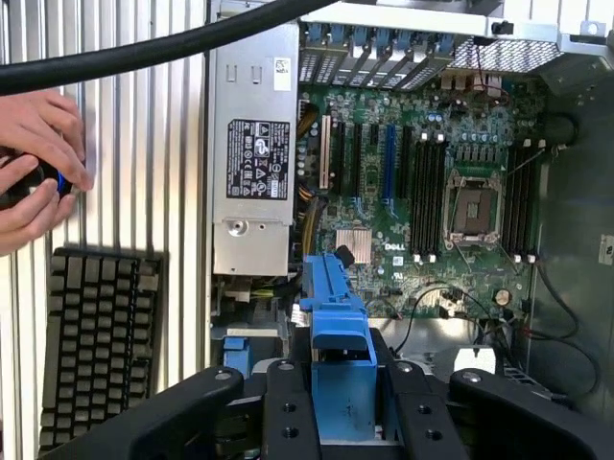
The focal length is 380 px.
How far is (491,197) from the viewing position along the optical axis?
489 mm

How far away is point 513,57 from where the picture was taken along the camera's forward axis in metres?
0.374

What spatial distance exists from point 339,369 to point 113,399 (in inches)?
17.79

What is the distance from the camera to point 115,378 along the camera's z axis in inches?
17.75

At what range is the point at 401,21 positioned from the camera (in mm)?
308

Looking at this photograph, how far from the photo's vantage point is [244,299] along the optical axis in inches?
15.23

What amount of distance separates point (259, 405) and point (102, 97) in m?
0.477

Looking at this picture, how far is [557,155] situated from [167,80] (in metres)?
0.495

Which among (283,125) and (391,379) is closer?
(391,379)

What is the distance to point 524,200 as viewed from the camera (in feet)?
1.611

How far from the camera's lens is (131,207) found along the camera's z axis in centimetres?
47.1

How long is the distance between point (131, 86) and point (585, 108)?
532 millimetres

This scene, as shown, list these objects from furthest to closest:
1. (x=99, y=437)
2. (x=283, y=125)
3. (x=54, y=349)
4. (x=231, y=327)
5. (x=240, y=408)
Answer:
1. (x=54, y=349)
2. (x=231, y=327)
3. (x=283, y=125)
4. (x=240, y=408)
5. (x=99, y=437)

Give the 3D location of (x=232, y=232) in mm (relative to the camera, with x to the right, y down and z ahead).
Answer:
(-62, -1, 318)

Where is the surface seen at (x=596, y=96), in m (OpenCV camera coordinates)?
(0.315, -0.150, 0.407)

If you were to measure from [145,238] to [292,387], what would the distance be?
1.413 feet

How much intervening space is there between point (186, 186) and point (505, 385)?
1.445ft

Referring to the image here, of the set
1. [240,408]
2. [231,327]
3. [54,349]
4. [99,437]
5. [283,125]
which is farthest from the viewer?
[54,349]

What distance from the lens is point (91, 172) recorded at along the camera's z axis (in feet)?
1.517

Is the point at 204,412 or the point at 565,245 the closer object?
the point at 204,412

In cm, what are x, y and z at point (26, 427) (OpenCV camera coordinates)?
(-36.2, 25.1, 48.3)

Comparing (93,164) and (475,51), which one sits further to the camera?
(93,164)

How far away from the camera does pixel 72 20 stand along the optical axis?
1.451 feet
